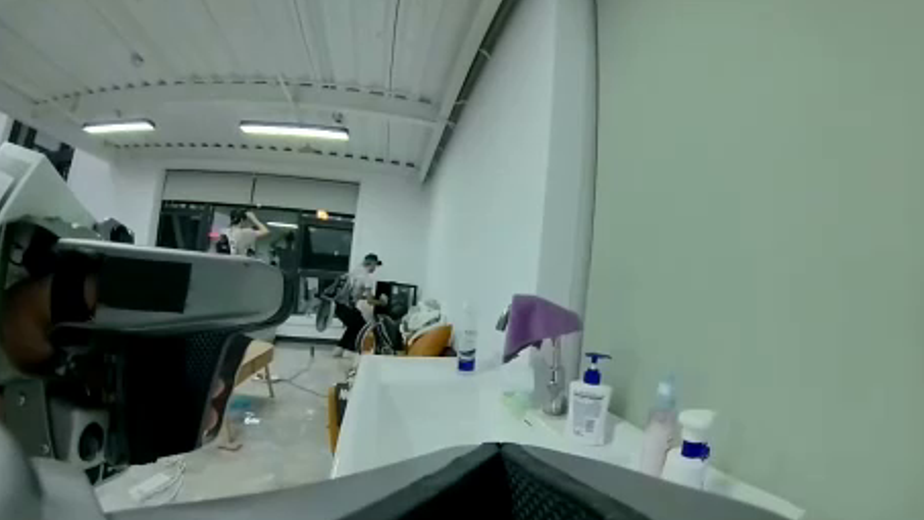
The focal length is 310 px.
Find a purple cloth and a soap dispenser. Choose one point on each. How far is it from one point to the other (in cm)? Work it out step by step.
Purple cloth: pixel (537, 321), depth ≈ 65.4 cm
Soap dispenser: pixel (590, 396), depth ≈ 51.9 cm
Gap across the image ≈ 14.8 cm
Depth gap = 65.4 − 51.9 = 13.5 cm
Straight-line distance = √(gap across the image² + depth gap²) = √(14.8² + 13.5²) = 20.0 cm
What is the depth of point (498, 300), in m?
1.248
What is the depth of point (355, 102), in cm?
251.6
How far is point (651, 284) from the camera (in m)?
0.742
